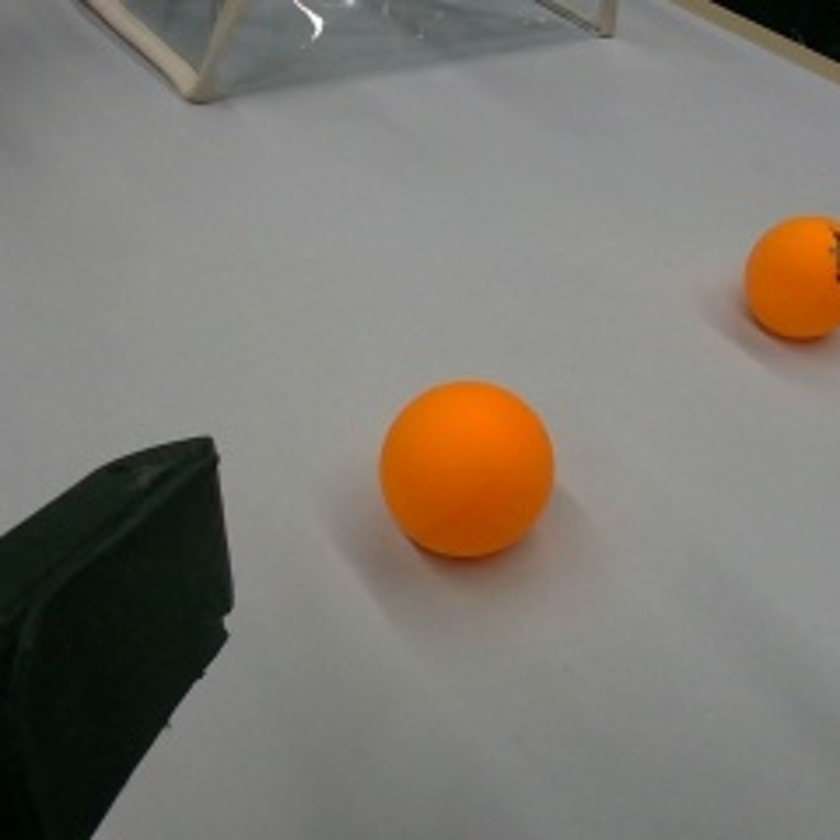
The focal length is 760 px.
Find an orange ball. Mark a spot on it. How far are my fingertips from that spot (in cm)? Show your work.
Where the fingertips would meet: at (590, 463), depth ≈ 11.2 cm
Orange ball: at (467, 446), depth ≈ 16.0 cm
Ahead = object depth - fingertip depth = 16.0 - 11.2 = 4.8 cm
Right of the fingertips ≈ -2.2 cm
Down from the fingertips ≈ -0.1 cm
Total distance = √(ahead² + right² + down²) = √(4.8² + (-2.2)² + (-0.1)²) = 5.3 cm
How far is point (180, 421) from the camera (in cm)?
19.8
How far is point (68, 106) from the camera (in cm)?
30.2
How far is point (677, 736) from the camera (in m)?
0.16
